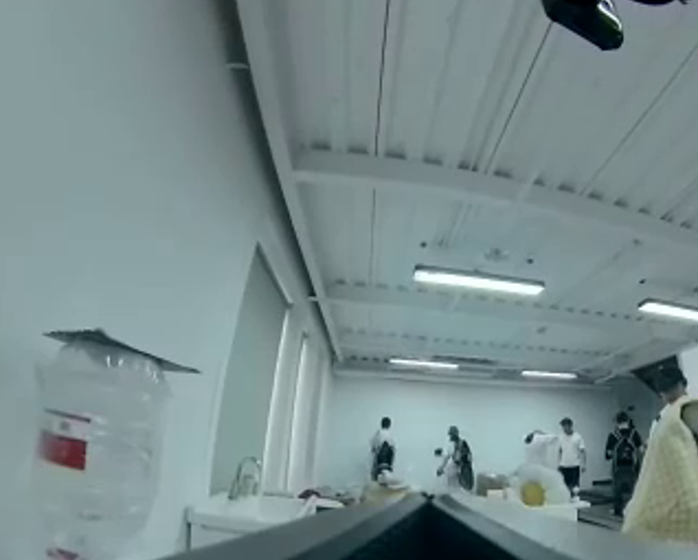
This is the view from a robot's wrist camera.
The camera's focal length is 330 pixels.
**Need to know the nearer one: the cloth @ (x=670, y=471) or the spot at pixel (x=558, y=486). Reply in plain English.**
The cloth @ (x=670, y=471) is closest.

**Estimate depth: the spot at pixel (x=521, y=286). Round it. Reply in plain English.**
It's about 2.6 meters away.

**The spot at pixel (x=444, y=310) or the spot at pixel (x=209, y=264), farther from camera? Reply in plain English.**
It's the spot at pixel (x=444, y=310).

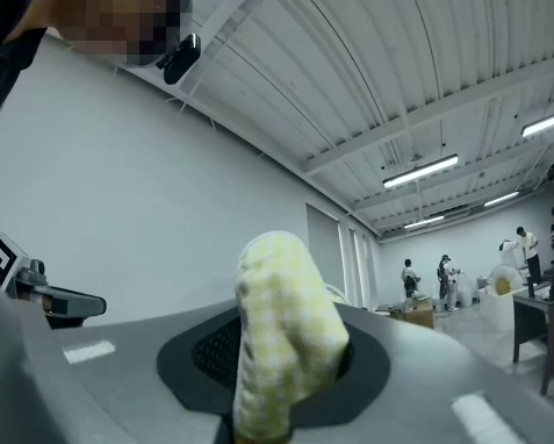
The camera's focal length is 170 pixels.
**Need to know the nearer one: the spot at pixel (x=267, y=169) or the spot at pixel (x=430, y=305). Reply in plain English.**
The spot at pixel (x=267, y=169) is closest.

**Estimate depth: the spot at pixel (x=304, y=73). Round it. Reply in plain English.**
It's about 1.3 meters away.

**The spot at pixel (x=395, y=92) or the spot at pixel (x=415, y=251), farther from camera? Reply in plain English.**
It's the spot at pixel (x=415, y=251).

